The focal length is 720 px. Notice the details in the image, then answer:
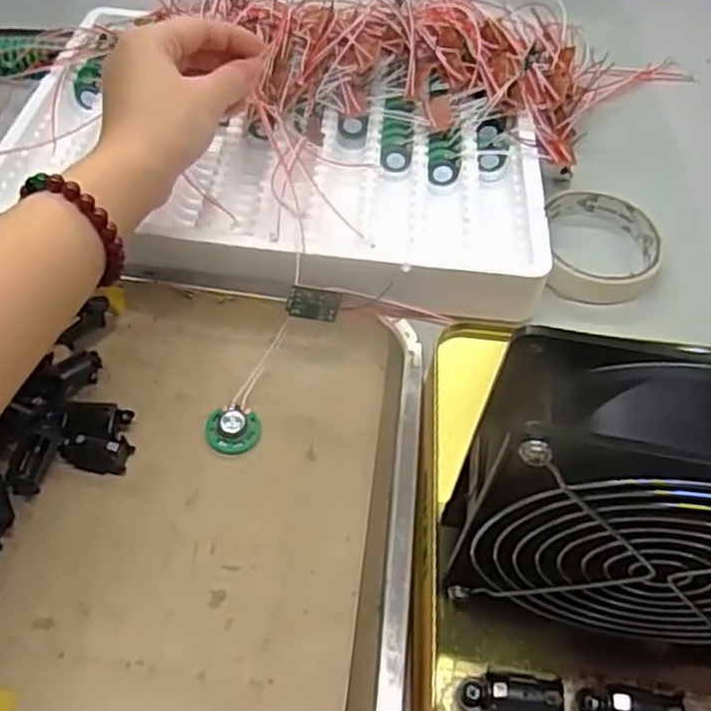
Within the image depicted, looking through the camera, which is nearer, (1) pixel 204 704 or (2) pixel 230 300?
(1) pixel 204 704

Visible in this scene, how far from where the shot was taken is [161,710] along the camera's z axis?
0.299 metres

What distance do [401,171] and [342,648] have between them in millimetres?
312

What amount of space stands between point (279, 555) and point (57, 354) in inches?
6.69

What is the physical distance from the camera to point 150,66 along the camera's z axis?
1.158ft

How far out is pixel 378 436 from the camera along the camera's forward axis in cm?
38.0

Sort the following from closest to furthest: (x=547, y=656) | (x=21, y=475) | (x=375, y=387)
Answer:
1. (x=547, y=656)
2. (x=21, y=475)
3. (x=375, y=387)

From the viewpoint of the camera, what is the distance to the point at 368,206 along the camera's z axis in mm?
452

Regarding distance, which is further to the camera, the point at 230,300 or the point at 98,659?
the point at 230,300

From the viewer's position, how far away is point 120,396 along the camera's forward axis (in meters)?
0.381

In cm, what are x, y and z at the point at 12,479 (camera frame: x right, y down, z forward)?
(-16.6, 6.0, 34.1)

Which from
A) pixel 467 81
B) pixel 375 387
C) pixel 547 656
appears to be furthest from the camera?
pixel 467 81

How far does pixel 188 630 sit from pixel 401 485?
0.378ft

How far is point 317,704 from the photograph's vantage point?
30.5cm

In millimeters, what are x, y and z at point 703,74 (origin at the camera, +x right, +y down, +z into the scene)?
(301, -245, 624)

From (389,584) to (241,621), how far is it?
0.067 m

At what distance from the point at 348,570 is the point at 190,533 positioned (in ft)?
0.250

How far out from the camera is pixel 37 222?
11.44 inches

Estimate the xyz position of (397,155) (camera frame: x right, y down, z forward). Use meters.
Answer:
(0.029, -0.139, 0.491)

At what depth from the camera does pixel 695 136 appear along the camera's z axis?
0.565 metres

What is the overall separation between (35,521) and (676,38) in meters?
0.661

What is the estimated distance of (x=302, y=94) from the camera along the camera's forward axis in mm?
490

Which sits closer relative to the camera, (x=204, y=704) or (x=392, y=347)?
(x=204, y=704)
